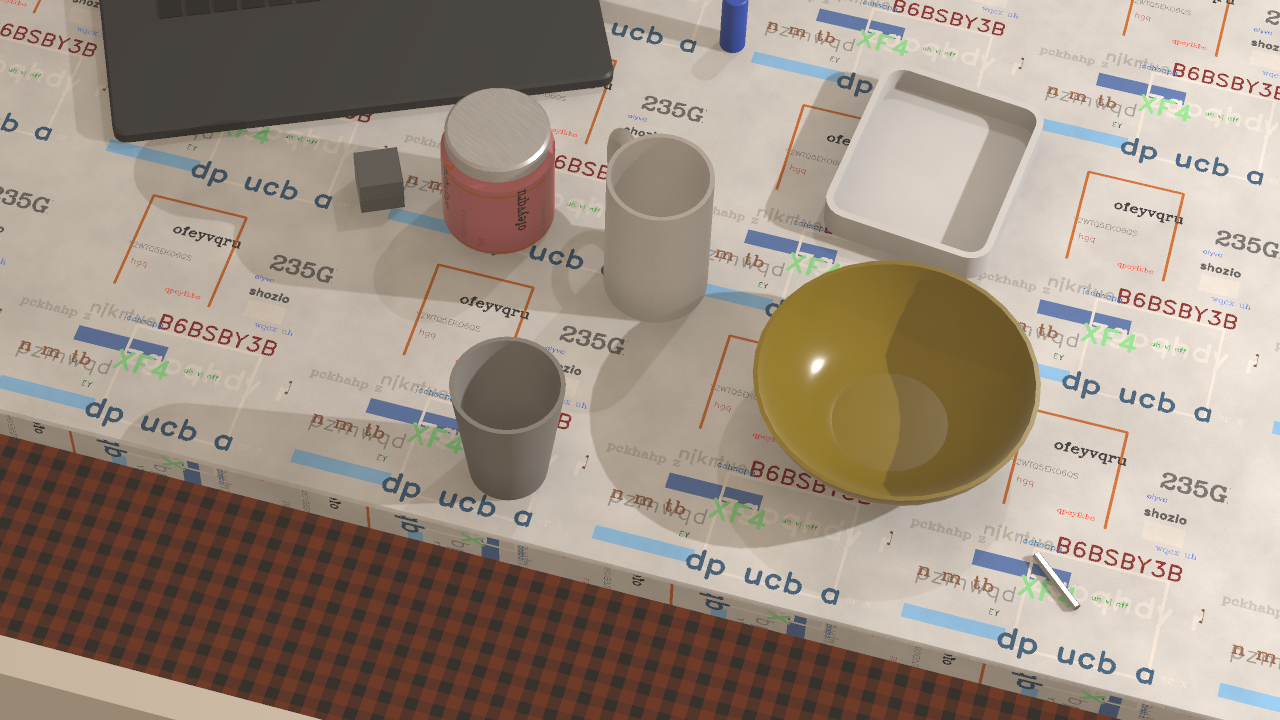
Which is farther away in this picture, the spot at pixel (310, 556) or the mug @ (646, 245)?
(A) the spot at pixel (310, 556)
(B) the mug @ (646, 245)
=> (A)
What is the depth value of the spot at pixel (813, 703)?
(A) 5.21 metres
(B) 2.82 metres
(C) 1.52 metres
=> (B)
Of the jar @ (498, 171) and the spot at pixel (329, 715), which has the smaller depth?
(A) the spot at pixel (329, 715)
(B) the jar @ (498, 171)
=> (B)
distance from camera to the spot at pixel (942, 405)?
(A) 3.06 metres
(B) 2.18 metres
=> (B)
